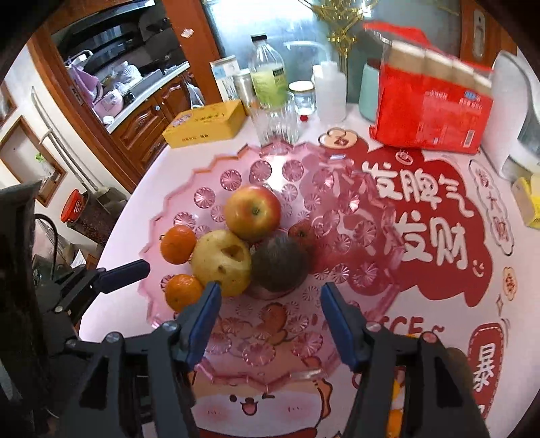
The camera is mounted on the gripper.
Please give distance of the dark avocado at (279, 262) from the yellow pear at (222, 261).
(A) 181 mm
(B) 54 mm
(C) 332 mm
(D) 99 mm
(B)
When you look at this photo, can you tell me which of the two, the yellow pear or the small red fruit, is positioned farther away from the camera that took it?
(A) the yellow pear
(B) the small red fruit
(B)
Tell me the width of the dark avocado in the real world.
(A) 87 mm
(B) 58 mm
(B)
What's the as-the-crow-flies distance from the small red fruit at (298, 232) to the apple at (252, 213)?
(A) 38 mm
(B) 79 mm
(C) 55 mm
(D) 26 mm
(C)
